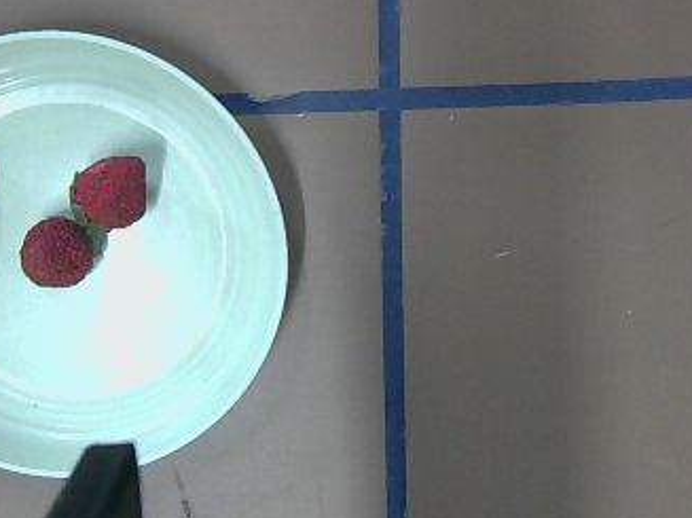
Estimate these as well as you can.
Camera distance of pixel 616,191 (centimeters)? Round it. 46
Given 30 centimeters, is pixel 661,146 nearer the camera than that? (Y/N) N
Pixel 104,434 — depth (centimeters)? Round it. 47
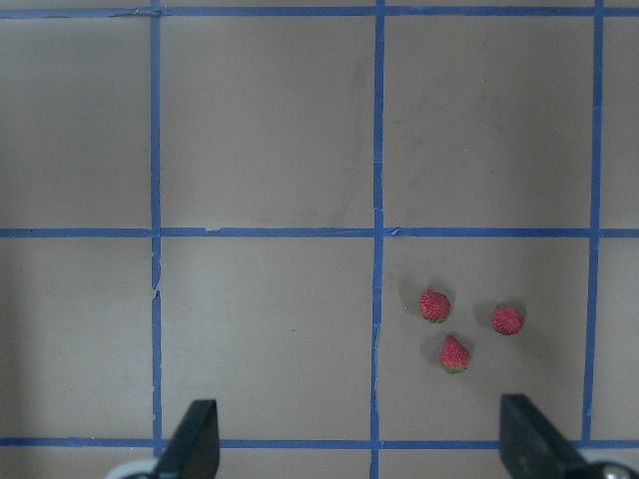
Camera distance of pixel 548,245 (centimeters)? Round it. 51
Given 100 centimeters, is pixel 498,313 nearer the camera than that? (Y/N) Y
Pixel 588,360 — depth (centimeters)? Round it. 51
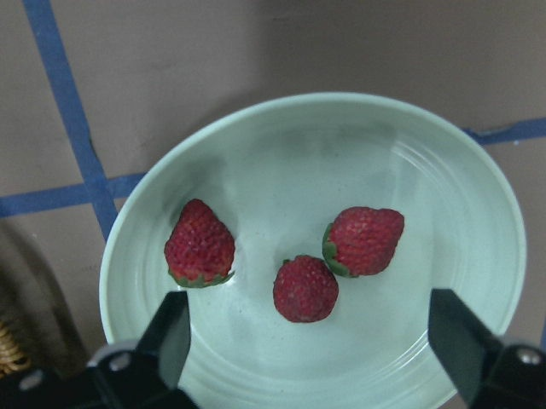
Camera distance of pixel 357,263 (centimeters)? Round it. 17
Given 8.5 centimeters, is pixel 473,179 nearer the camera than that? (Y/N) N
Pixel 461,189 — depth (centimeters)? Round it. 19
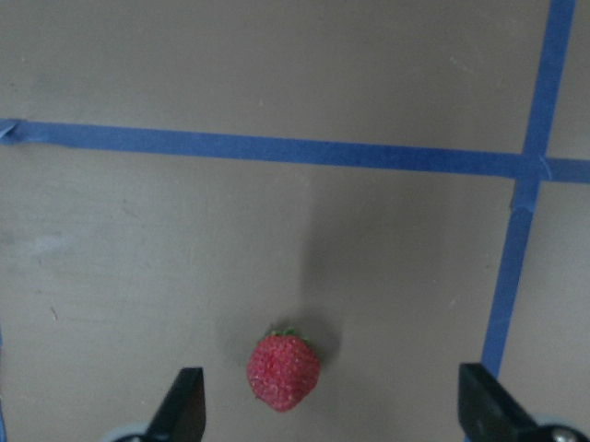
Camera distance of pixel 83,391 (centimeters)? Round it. 21
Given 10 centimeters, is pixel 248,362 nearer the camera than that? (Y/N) N
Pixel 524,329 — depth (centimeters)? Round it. 20
